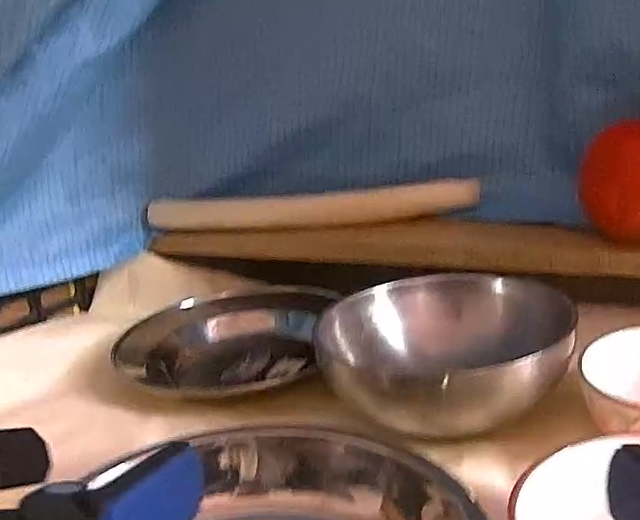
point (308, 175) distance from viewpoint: 48.1 cm
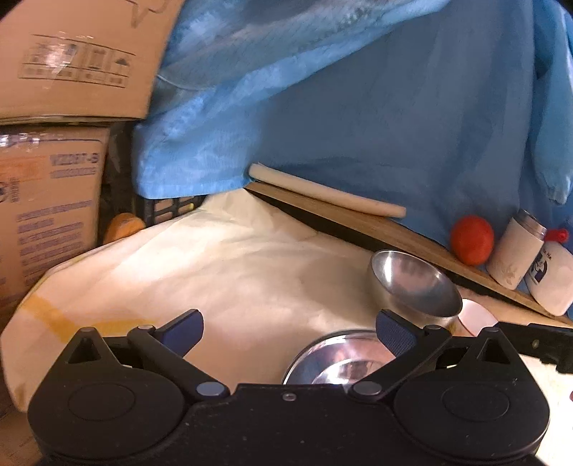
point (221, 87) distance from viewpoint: 21.7 cm
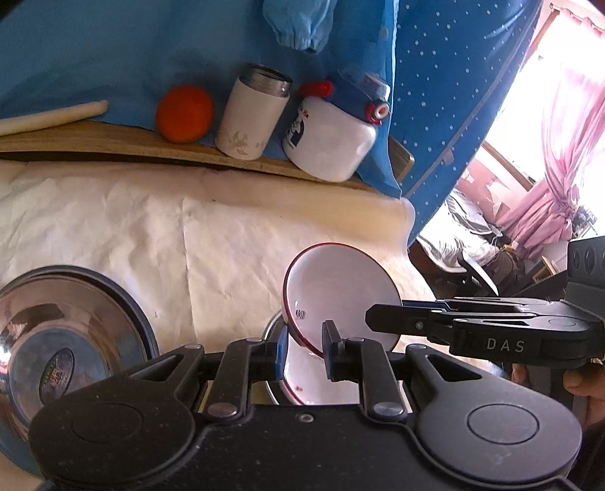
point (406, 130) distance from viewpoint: 49.0 cm
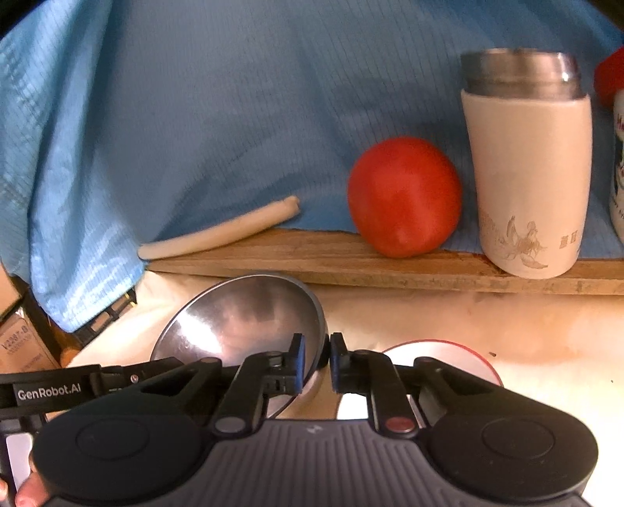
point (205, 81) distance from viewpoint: 20.9 cm
